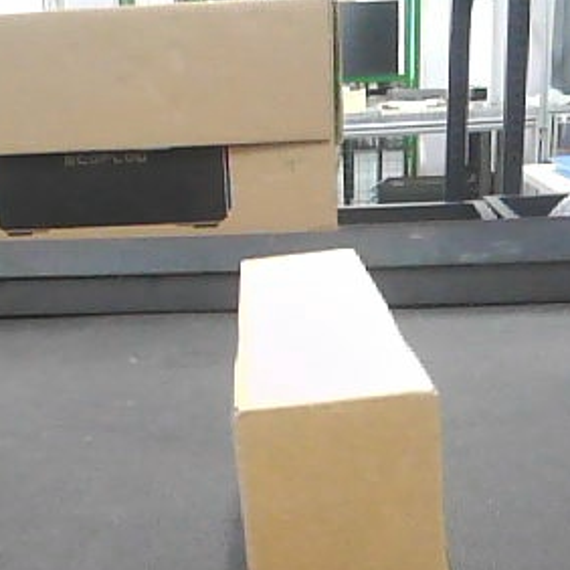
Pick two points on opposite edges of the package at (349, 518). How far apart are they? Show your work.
Actual size ~ 4.9 cm
Edge pixels: (246, 524), (443, 513)
Size in the image = sqrt((443 - 246)**2 + (524 - 513)**2) = 197 px
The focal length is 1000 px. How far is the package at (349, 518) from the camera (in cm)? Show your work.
Distance from the camera = focal length * actual size / size in the image = 1000 * 4.9 / 197 = 24.9 cm
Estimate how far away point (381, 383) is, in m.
0.251
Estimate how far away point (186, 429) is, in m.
0.693
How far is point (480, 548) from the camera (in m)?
0.508
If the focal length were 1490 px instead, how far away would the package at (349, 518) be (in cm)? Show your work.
Distance from the camera = focal length * actual size / size in the image = 1490 * 4.9 / 197 = 37.1 cm
